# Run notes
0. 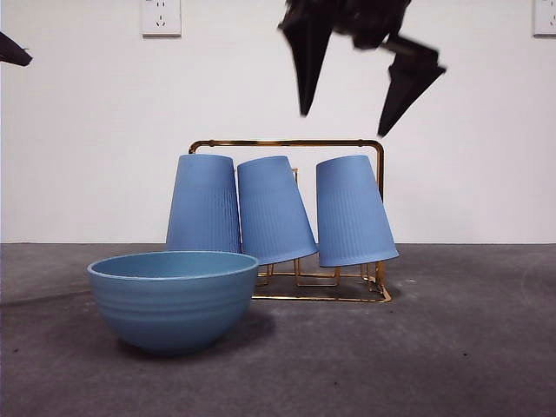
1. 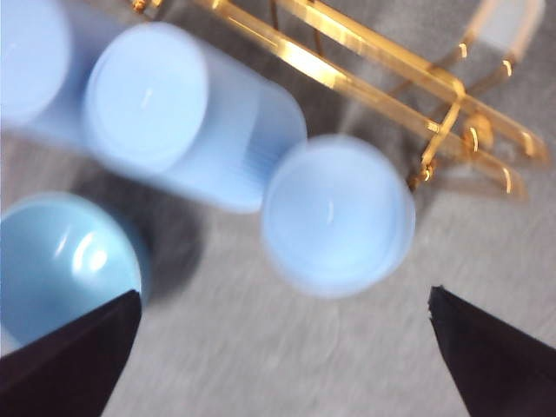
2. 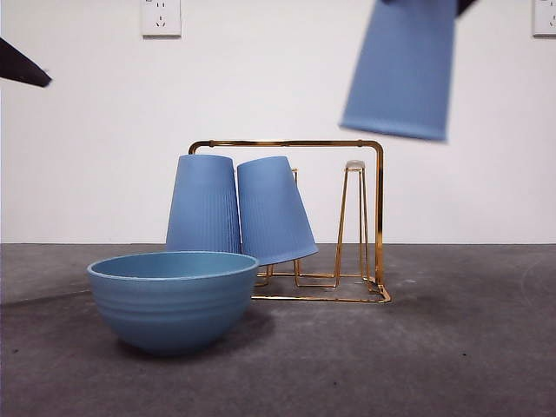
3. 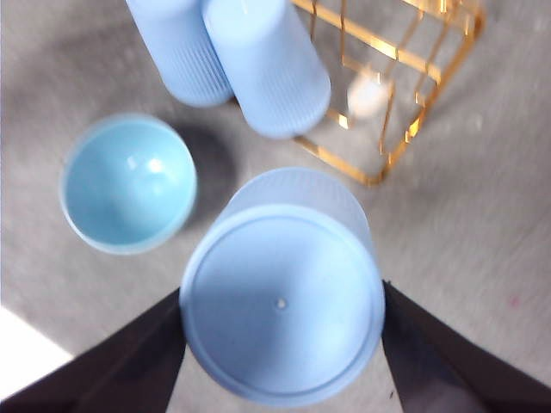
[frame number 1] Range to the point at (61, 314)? 0.305 metres
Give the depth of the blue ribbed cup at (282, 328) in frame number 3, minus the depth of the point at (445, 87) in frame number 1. -0.167 metres
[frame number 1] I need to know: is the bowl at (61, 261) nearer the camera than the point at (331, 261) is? no
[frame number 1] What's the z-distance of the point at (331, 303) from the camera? 0.299 metres
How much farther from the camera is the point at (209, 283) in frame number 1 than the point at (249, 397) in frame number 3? 0.207 metres
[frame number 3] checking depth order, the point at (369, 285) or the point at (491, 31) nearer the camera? the point at (369, 285)
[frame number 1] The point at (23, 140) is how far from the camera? 0.314 metres
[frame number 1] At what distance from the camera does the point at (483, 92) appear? 0.266 metres
